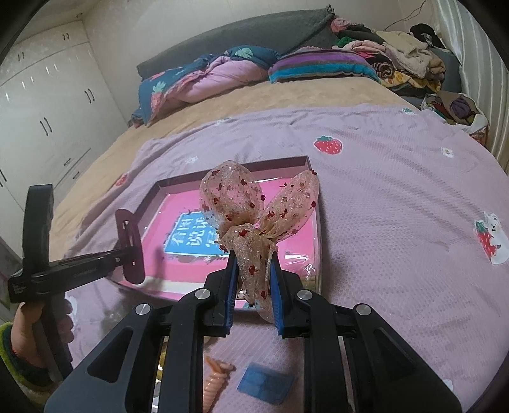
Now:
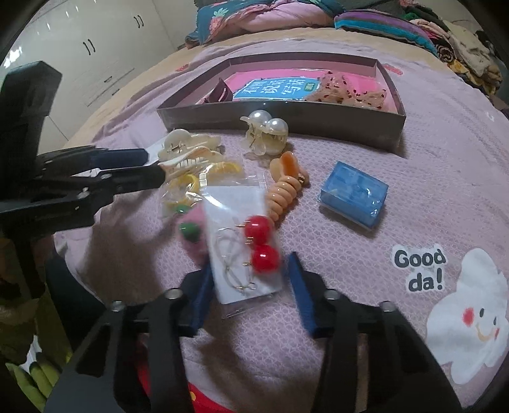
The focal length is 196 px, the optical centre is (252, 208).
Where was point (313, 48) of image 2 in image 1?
[243, 136]
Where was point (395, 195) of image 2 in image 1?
hidden
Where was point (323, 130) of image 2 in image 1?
[241, 314]
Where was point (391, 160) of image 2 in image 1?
hidden
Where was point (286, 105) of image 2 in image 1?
hidden
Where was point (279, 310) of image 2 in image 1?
out of view
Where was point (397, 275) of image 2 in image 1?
out of view
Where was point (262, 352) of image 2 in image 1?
out of view
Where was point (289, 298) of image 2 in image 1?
out of view
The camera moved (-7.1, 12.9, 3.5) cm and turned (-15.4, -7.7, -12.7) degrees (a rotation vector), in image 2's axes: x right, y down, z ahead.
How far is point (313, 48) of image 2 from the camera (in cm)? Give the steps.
Same point in image 1: (243, 136)
Lens distortion: too large to triangulate
Depth by eye: about 36.5 cm
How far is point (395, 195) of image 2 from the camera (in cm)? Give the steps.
Same point in image 1: hidden, so can't triangulate
Depth by eye: about 12.0 cm
